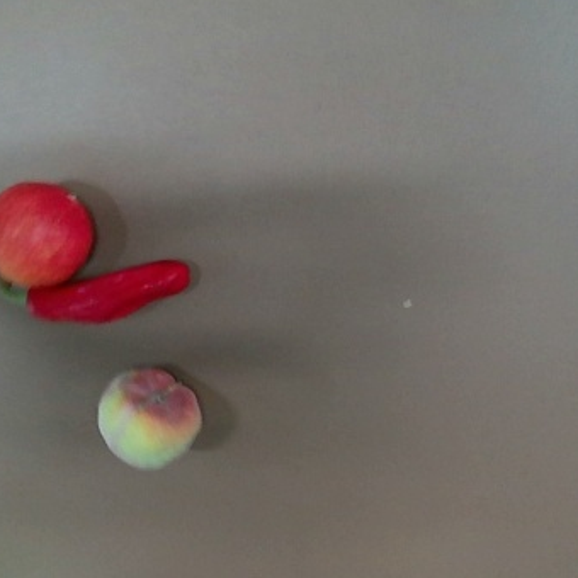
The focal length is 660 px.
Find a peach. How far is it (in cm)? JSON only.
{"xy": [150, 413], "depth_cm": 51.4}
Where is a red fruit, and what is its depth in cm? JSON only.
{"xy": [36, 226], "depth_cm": 48.2}
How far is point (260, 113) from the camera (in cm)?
46.1
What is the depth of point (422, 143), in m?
0.44
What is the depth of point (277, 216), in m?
0.48
